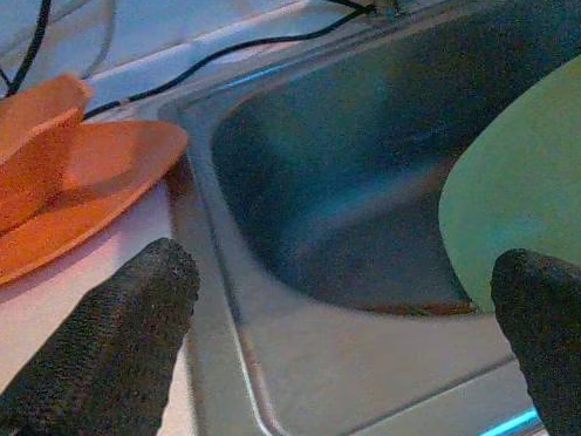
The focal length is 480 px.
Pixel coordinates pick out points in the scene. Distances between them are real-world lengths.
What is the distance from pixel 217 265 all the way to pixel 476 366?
135 millimetres

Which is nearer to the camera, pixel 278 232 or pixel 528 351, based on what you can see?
pixel 528 351

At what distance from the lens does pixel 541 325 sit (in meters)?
0.083

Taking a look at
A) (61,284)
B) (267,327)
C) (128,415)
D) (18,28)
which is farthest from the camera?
(18,28)

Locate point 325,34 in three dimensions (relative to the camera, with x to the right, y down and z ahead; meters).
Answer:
(0.038, -0.199, 0.519)

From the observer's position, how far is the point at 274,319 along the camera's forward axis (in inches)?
7.87

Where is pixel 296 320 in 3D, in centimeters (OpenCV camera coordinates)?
(0.3, 4.3, 19.7)

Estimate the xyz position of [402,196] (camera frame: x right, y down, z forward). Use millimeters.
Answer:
(124, -23, 524)

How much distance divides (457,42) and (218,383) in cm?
43.6

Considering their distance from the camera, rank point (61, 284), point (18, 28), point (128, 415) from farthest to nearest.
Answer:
point (18, 28)
point (61, 284)
point (128, 415)

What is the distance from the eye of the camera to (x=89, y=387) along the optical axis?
61 millimetres

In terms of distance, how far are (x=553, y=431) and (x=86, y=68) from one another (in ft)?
1.692

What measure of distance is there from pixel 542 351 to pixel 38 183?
1.009ft

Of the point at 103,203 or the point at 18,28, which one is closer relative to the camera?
the point at 103,203

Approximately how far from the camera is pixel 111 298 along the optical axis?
0.246ft

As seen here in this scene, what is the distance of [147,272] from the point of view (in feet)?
0.273

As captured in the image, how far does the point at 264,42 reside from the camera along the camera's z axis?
515 millimetres

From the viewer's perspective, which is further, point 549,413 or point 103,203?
point 103,203

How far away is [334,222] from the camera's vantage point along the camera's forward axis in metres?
0.510

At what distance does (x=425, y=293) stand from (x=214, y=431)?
304 millimetres

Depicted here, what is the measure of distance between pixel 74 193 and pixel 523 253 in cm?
32.1

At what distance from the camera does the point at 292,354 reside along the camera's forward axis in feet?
0.594

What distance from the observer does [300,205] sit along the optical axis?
0.489 m
